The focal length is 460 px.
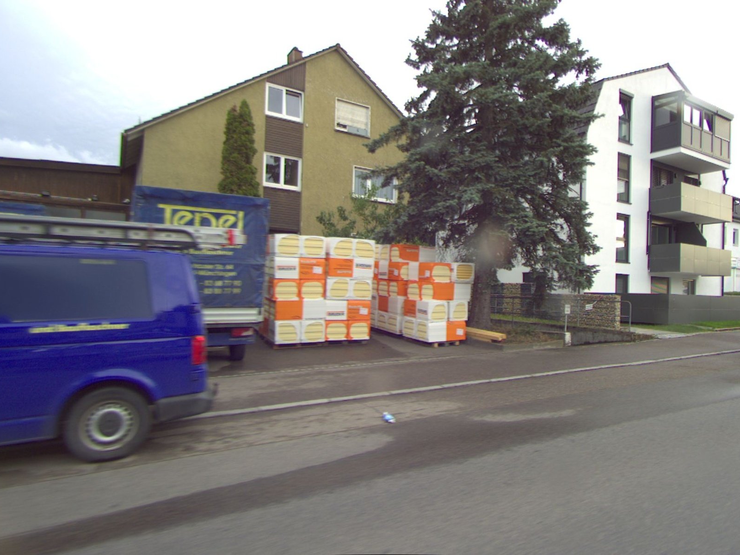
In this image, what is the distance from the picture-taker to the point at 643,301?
17.6 meters

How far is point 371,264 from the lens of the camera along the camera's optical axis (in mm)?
11441

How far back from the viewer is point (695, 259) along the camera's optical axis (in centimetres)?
2208

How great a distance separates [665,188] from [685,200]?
1123 millimetres

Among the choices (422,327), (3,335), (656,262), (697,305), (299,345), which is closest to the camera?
(3,335)

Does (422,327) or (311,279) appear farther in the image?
(422,327)

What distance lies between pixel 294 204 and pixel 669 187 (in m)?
17.9

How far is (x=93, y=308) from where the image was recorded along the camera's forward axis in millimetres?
4208

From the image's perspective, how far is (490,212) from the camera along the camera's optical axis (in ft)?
36.4

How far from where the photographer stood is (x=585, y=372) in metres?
8.24

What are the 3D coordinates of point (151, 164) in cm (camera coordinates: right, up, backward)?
(-742, 367, -1587)

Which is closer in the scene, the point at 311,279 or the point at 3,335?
the point at 3,335

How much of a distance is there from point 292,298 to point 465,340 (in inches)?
179

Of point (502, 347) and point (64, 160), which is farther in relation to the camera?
point (64, 160)

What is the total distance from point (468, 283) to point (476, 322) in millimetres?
1378

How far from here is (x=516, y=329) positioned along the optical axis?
12355 mm

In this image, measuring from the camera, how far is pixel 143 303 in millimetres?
4408

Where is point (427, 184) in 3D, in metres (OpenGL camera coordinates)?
(1.69, 2.60, -13.25)

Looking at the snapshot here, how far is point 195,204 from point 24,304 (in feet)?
12.9

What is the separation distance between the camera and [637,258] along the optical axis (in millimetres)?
22214

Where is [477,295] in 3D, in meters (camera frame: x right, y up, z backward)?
(3.06, -0.48, -12.84)

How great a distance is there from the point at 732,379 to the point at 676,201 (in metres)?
17.1

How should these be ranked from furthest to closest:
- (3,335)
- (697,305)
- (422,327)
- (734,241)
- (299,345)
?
(734,241), (697,305), (422,327), (299,345), (3,335)
